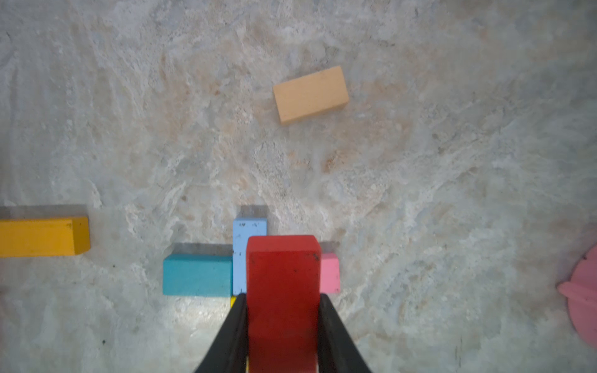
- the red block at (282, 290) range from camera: 8.1 centimeters
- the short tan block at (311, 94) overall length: 6.0 centimeters
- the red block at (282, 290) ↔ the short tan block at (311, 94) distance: 14.6 centimeters
